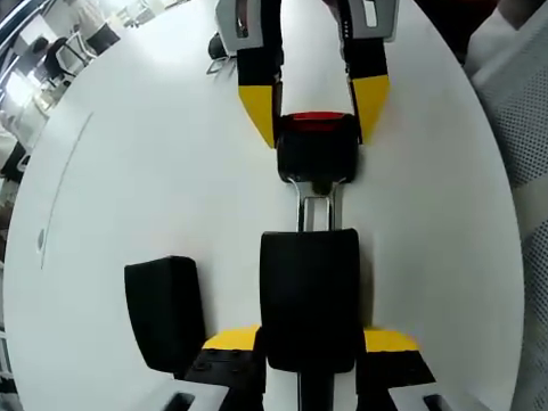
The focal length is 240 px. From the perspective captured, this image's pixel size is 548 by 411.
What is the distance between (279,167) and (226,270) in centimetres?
7.2

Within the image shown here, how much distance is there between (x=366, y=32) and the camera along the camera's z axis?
9.9 cm

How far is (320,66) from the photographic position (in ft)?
0.620

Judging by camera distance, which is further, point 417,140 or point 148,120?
point 148,120

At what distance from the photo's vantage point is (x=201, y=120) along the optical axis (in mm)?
200

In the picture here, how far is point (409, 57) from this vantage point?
0.562 ft

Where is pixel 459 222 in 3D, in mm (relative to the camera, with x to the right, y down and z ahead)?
(113, 10, 116)

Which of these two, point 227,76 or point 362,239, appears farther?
point 227,76

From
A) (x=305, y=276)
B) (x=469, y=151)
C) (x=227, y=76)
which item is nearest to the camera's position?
(x=305, y=276)

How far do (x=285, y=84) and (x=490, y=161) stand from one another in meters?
0.177

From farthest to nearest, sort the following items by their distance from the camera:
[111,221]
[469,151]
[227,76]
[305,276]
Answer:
[227,76]
[111,221]
[469,151]
[305,276]

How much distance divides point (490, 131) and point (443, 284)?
0.431ft

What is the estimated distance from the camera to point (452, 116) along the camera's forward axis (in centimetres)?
14.0

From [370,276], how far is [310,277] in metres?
0.041

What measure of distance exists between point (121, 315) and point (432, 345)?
22.5cm

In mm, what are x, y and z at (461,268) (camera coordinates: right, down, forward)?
(109, 37, 107)

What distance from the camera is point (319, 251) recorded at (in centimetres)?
10.7

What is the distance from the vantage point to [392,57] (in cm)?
17.5

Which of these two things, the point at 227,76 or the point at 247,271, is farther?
the point at 227,76

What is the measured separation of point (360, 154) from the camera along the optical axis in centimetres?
14.9

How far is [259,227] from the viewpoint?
0.150 metres

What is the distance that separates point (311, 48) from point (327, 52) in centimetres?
1.9

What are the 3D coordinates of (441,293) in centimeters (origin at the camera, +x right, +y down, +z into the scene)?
(9.4, 5.0, 10.6)
